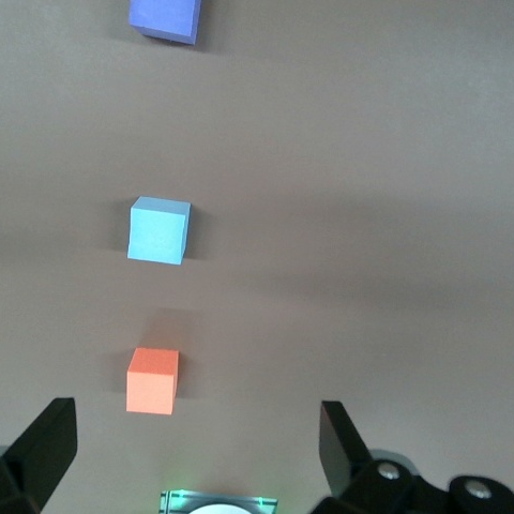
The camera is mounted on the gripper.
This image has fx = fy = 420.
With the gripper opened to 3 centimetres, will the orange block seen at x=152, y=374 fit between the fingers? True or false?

False.

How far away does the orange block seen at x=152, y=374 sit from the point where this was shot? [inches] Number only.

21.0

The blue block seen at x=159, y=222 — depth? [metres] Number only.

0.458

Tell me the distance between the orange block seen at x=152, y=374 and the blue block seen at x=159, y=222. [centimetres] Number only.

20.4

